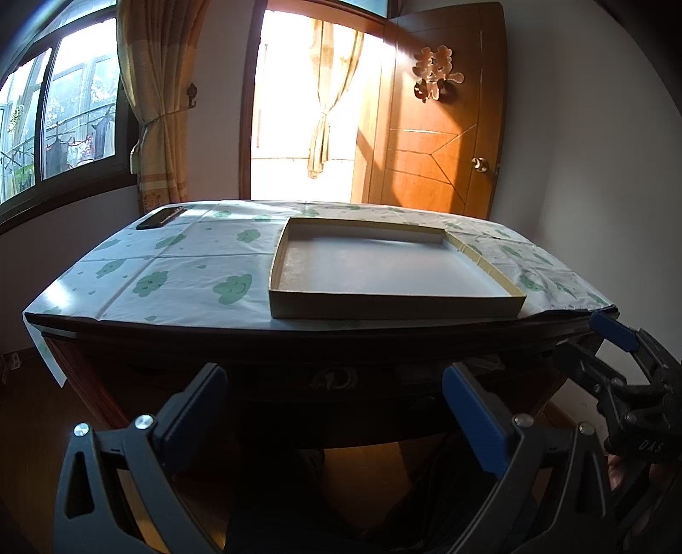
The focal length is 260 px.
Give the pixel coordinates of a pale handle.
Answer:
(337, 377)

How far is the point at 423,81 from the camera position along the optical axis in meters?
0.94

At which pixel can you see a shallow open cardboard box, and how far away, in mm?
(397, 305), 246 mm

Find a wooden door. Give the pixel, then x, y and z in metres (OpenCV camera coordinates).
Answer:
[443,128], at (0.519, -0.768, 0.971)

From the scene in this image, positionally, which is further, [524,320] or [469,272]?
[469,272]

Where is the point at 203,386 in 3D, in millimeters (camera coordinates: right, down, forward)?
(-52, 38, 89)

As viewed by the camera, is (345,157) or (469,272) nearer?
(469,272)

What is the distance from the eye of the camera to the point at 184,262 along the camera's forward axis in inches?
13.04

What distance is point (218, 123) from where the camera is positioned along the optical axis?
925mm

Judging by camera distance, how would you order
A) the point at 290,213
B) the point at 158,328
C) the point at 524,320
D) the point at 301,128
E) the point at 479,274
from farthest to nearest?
the point at 301,128, the point at 290,213, the point at 479,274, the point at 524,320, the point at 158,328

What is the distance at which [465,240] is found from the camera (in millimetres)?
530

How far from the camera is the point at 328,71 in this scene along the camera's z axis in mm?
2215

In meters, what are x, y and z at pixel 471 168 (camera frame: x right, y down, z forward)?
(0.607, -0.540, 0.938)

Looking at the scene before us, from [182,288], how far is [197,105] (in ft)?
3.56

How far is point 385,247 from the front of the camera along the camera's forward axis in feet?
1.43

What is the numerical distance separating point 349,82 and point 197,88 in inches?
93.61

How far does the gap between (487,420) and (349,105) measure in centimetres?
342.9

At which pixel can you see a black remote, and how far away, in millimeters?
(160,217), 509 millimeters

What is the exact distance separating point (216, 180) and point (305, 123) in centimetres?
204.6

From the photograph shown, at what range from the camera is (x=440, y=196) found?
1116mm

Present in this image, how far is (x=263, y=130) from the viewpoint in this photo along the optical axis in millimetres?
2366
